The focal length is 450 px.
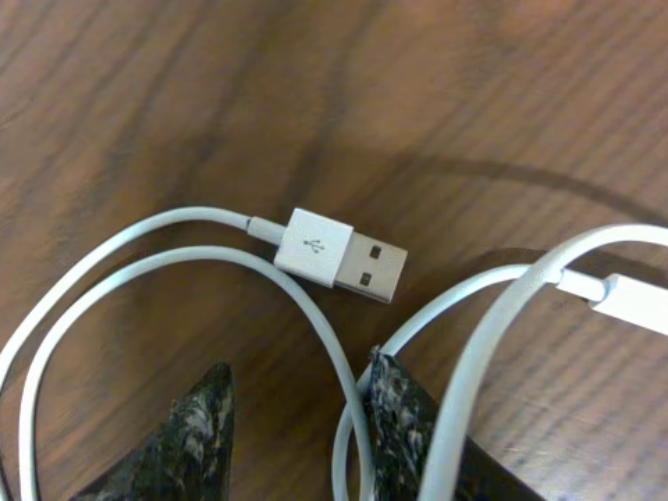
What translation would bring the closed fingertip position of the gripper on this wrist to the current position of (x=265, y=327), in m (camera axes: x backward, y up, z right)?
(-0.006, 0.017, -0.007)

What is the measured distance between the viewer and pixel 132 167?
10.6 centimetres

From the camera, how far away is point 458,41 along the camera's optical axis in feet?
0.33

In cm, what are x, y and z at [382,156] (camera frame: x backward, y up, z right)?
(-10.1, 2.1, 1.0)

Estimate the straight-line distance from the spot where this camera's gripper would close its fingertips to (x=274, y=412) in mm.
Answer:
7

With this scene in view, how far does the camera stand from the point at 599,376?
0.10m

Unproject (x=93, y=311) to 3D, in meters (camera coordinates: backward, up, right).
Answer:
(-0.104, -0.015, -0.058)

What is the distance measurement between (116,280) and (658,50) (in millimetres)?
128

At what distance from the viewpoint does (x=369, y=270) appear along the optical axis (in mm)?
96

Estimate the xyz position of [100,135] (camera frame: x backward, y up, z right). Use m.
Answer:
(-0.107, 0.028, -0.058)

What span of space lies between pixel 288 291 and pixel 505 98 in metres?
0.06

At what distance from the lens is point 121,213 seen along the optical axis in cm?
10.5

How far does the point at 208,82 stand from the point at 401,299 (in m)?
0.07

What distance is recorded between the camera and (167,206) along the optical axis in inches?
4.11

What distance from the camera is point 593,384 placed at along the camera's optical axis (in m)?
0.10

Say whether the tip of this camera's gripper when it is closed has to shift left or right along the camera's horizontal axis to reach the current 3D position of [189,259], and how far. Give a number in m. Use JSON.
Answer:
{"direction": "left", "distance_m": 0.025}

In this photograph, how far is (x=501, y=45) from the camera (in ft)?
0.33

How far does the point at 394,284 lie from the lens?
3.78 inches

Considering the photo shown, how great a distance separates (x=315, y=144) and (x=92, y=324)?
0.224ft

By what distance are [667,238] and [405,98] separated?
0.192 feet

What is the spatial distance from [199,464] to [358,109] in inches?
3.04
